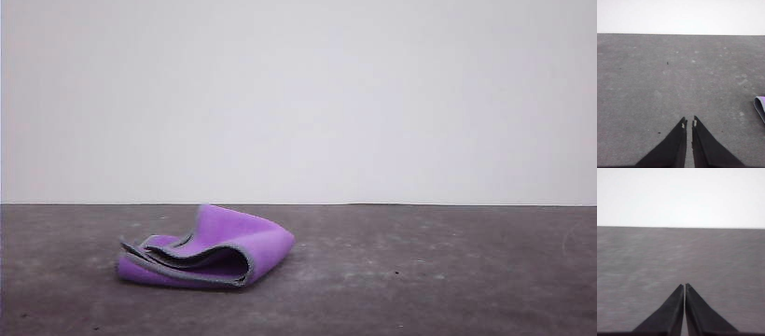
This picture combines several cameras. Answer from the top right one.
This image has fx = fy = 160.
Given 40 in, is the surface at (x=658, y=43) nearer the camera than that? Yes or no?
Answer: yes
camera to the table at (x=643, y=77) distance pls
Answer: ~15.6 in
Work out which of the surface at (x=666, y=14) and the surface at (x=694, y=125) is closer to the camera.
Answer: the surface at (x=694, y=125)
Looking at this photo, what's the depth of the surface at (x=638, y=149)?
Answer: ~9.2 in
